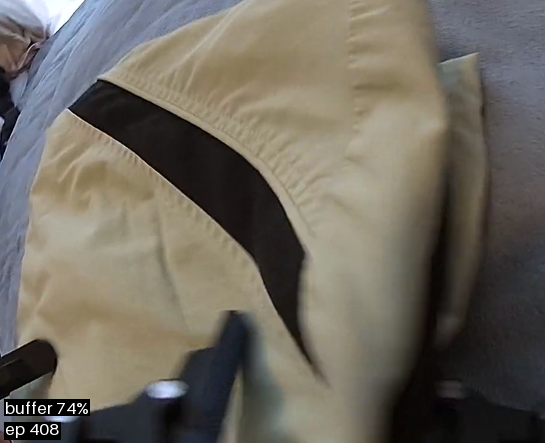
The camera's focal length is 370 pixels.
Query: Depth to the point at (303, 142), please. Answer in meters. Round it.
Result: 0.10 metres
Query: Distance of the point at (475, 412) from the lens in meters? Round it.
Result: 0.06 metres
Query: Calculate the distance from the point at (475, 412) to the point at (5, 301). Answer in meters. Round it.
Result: 0.57 metres
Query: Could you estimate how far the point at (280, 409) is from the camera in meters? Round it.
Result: 0.09 metres
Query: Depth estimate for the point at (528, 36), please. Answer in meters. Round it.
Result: 0.09 metres
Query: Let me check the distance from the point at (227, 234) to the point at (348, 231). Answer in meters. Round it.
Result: 0.05 metres
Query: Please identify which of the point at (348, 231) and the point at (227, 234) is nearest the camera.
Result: the point at (348, 231)
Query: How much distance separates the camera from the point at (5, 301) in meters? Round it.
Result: 0.42 metres
